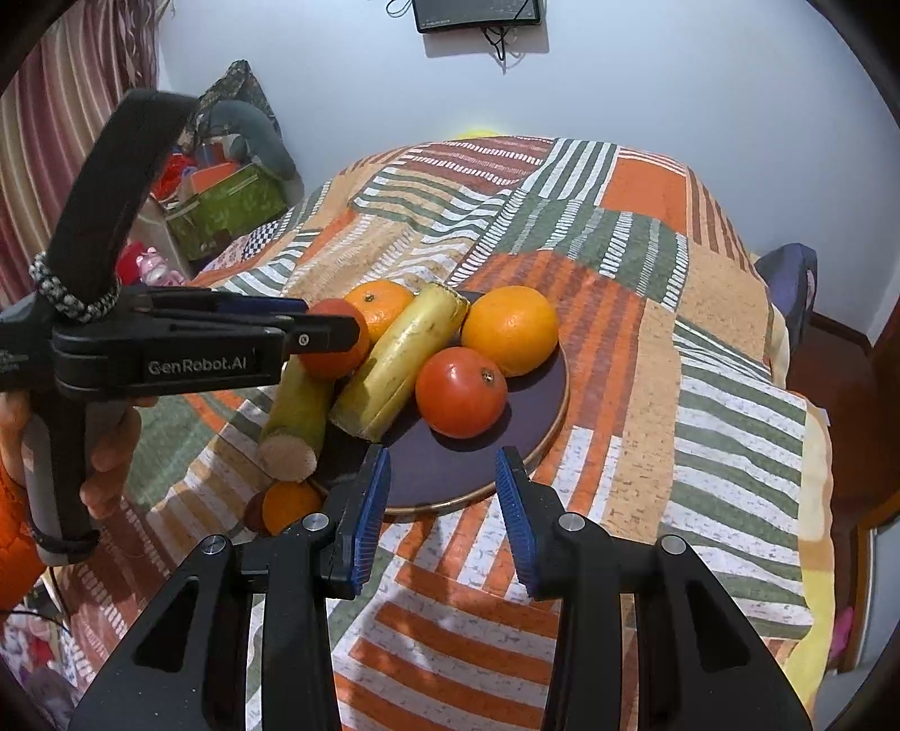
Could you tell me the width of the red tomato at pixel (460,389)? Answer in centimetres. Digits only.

4.8

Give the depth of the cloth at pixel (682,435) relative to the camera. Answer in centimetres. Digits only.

16.9

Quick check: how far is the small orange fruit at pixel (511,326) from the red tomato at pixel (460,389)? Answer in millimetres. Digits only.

52

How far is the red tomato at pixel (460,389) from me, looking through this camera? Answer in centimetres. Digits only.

17.1

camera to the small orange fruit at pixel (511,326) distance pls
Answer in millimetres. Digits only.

195

